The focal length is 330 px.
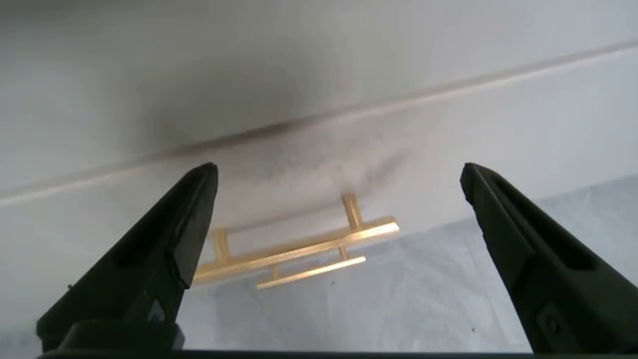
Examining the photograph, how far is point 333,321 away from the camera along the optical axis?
2.084ft

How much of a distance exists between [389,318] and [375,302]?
3.9cm

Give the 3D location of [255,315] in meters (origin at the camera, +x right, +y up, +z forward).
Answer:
(-0.124, -0.275, 0.652)

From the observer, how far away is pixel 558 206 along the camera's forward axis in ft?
2.173

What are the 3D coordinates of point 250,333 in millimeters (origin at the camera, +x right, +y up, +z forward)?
(-132, -306, 640)

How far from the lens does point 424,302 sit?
0.628 m

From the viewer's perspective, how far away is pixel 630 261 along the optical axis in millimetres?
621

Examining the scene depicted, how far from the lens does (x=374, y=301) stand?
2.092ft

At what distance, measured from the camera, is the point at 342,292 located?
648mm

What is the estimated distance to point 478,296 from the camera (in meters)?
0.621

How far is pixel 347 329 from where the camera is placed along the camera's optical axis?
628mm

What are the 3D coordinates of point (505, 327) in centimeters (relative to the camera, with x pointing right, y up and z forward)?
(35.5, -27.9, 60.4)

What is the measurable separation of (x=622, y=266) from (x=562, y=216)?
0.130m

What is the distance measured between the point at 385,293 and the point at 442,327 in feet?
0.395

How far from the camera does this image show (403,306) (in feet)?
2.066
